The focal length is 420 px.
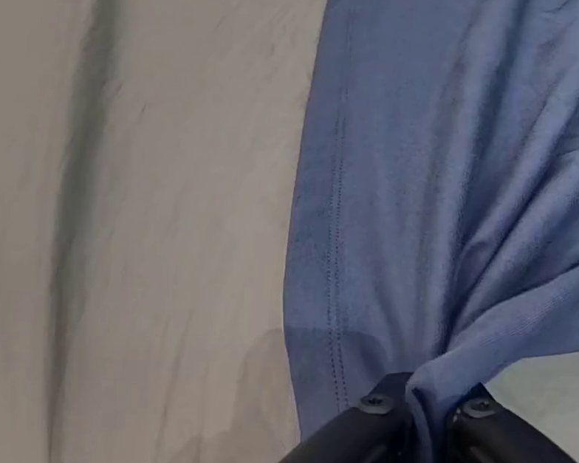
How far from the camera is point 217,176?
187 millimetres

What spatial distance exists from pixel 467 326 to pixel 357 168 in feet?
0.276

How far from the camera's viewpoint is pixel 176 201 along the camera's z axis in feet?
0.595

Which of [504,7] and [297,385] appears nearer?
[297,385]

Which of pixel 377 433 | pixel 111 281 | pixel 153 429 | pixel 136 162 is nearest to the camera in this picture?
pixel 377 433

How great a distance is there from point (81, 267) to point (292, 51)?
0.521 ft

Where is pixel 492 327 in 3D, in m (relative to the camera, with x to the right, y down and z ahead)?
(0.061, 0.031, 0.118)

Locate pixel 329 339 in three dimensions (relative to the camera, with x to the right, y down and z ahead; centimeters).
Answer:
(1.3, 3.8, 14.5)

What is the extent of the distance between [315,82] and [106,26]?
153mm

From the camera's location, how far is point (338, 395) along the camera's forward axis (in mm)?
134

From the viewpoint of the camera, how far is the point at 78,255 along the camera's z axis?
0.553 ft

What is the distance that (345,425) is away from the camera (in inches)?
3.29

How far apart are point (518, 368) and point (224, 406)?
109 millimetres

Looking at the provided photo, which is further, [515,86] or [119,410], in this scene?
[515,86]

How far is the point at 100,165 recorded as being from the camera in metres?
0.192

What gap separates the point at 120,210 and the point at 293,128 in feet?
0.289

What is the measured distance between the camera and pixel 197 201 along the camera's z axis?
7.12 inches

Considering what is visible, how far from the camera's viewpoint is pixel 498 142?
0.180m

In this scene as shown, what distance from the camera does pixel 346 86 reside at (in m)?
0.212

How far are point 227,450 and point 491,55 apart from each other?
0.237m

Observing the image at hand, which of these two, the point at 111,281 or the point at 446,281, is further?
the point at 111,281

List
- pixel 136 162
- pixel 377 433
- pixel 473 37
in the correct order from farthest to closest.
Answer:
pixel 473 37, pixel 136 162, pixel 377 433

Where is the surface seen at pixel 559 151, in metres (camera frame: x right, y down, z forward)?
(0.129, -0.039, 0.171)
